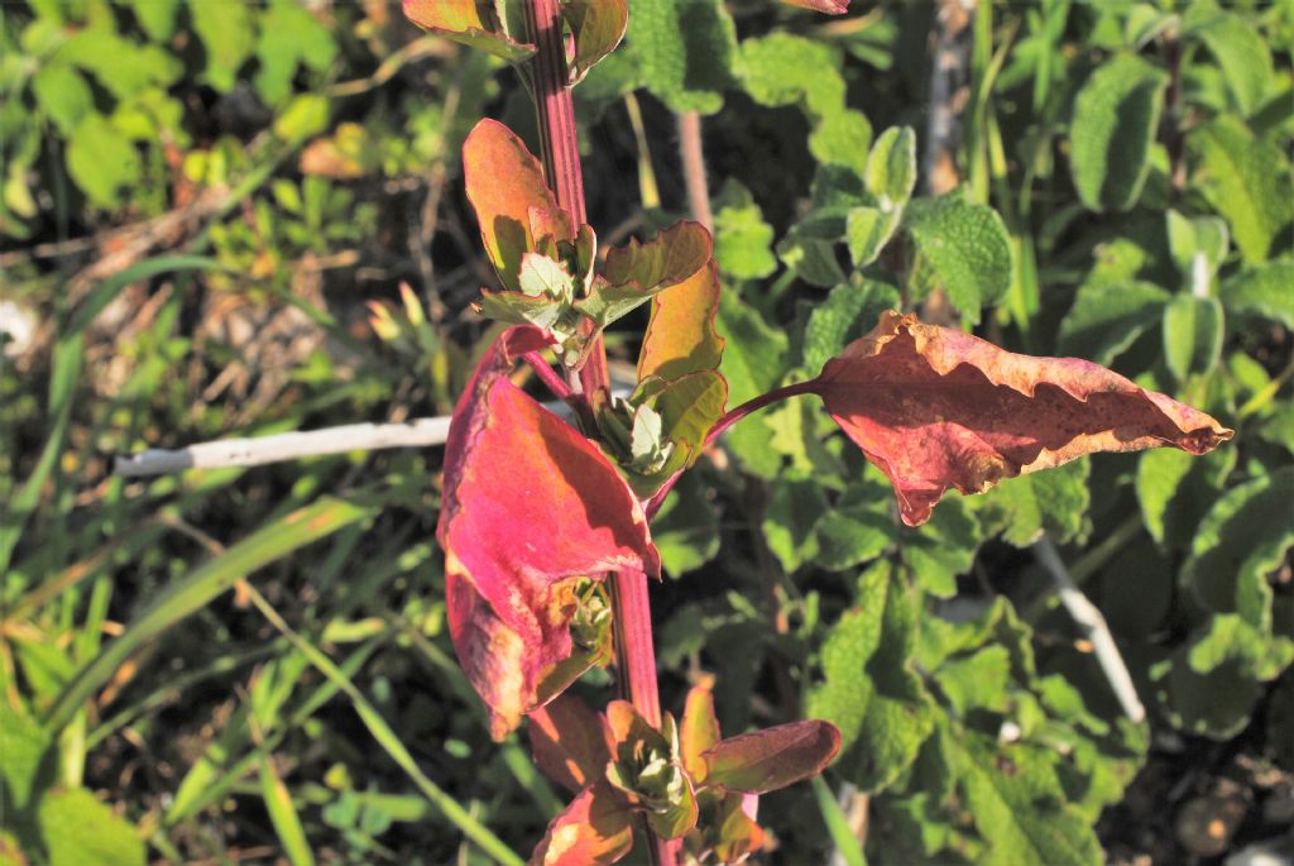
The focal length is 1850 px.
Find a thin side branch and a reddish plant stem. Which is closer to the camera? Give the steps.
Thin side branch: at (1091, 630), depth ~ 35.8 cm
Reddish plant stem: at (729, 424), depth ~ 23.1 cm
Compare the depths: 23.1 < 35.8
Closer: reddish plant stem
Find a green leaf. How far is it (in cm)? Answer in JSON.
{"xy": [204, 592], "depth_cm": 35.5}
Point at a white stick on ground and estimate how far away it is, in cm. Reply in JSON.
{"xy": [300, 445], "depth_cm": 34.8}
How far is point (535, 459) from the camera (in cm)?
21.1
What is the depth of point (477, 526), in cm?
20.5
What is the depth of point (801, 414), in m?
0.330
